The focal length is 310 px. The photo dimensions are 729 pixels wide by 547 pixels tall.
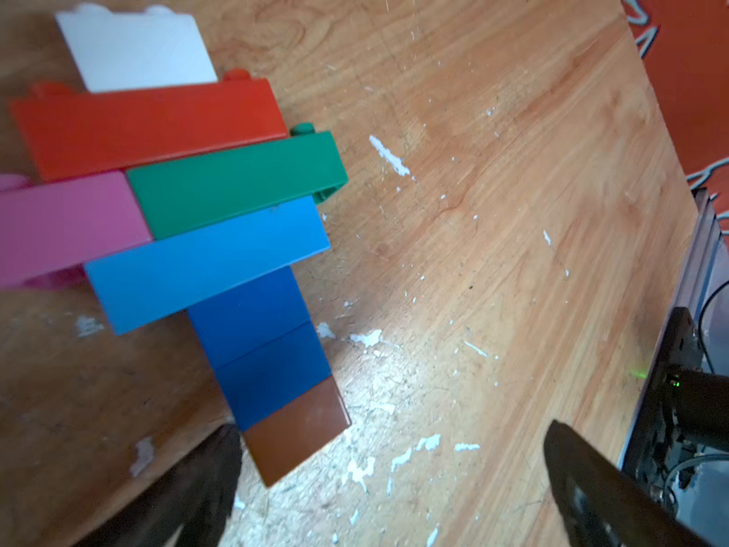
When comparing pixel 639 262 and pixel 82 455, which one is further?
pixel 639 262

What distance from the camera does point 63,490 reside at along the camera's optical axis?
10.4cm

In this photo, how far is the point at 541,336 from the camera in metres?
0.22

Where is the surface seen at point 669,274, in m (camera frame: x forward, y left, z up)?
(0.331, -0.360, -0.001)

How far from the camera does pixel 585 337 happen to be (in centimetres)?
24.2

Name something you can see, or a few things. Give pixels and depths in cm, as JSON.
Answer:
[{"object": "blue block", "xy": [213, 226], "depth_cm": 9.5}]

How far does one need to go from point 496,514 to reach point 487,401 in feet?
0.21

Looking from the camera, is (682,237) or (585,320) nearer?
(585,320)

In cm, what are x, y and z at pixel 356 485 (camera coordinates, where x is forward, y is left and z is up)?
(14.6, 0.3, -9.2)

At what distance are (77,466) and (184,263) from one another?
7.2cm

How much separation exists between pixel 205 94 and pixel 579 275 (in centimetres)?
27.8

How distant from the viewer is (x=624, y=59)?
31.9 centimetres

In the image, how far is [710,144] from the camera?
0.37 metres

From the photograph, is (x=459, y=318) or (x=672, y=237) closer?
(x=459, y=318)

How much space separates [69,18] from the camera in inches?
3.41

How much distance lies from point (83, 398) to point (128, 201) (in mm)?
65

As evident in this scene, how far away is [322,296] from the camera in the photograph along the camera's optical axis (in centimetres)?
14.4

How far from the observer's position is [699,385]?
0.27 m
